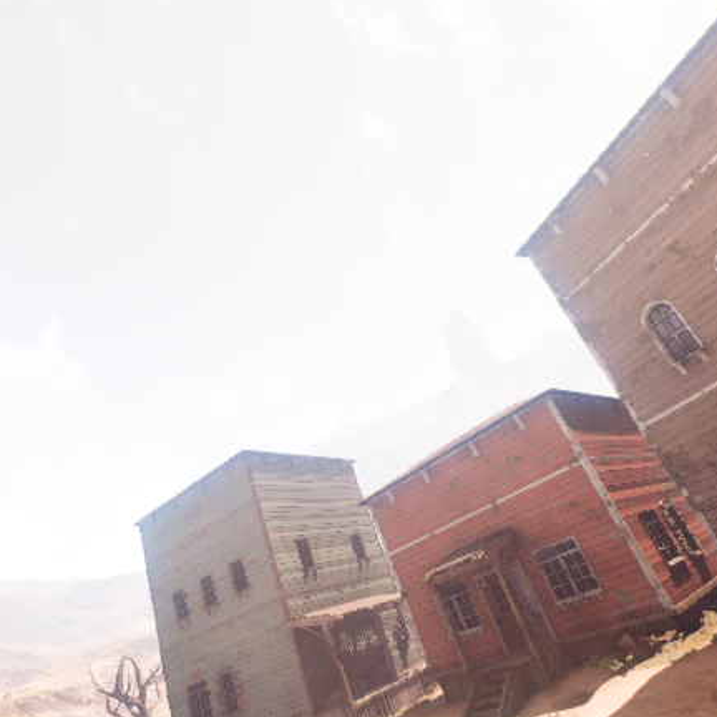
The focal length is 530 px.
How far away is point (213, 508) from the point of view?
904 inches

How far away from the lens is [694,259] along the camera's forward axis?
501 inches

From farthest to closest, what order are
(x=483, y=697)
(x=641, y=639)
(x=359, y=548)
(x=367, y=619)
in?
(x=359, y=548), (x=367, y=619), (x=483, y=697), (x=641, y=639)

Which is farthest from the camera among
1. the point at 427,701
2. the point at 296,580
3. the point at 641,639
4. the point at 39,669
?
the point at 39,669

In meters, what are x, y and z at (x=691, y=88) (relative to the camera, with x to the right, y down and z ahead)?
(7.22, -5.87, 12.54)

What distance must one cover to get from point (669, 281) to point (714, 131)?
10.5 feet

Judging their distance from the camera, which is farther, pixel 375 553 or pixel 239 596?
pixel 375 553

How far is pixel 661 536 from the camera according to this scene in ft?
51.8

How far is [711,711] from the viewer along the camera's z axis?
878cm

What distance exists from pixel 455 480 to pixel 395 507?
9.14 feet

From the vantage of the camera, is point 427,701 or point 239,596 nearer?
point 427,701

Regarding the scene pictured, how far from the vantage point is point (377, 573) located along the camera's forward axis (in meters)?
25.5

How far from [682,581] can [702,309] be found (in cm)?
748

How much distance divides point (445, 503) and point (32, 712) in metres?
42.3

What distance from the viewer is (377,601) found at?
2130cm

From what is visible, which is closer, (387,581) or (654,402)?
(654,402)

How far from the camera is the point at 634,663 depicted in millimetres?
12492

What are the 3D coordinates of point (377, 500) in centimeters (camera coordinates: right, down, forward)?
(63, 543, 1998)

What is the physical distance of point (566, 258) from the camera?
15.6 metres

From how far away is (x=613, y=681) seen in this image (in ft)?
38.1

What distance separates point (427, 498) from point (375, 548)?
31.0 ft

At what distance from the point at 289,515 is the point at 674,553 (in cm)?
1397

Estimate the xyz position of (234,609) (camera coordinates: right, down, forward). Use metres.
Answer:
(-5.16, 10.40, 21.10)
